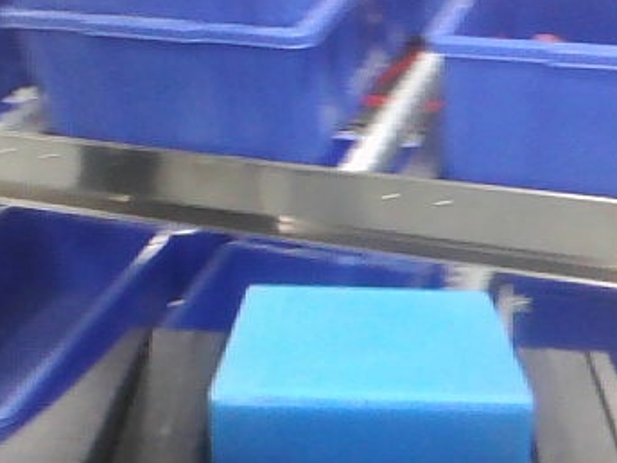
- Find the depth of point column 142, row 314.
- 136.0 cm
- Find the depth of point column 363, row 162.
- 92.6 cm
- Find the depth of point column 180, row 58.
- 90.3 cm
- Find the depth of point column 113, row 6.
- 89.9 cm
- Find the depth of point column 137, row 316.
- 134.8 cm
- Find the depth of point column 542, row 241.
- 88.3 cm
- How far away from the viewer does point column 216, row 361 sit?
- 10.7 cm
